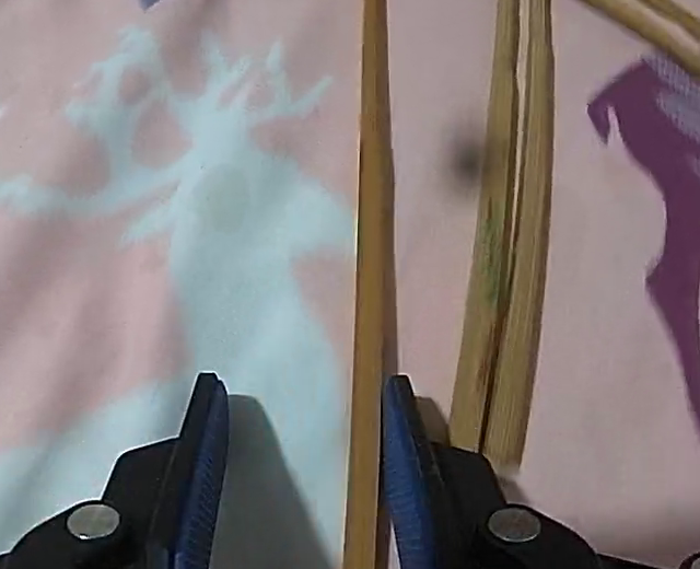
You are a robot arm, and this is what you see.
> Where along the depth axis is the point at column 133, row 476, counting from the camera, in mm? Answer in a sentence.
The picture puts the point at column 133, row 476 at a depth of 91 mm.
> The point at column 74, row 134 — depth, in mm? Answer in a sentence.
The scene depth at the point at column 74, row 134 is 154 mm.
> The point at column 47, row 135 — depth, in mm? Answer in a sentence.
By my estimate, the point at column 47, row 135 is 153 mm from the camera.
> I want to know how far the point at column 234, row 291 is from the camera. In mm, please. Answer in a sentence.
The camera is separated from the point at column 234, row 291 by 139 mm.
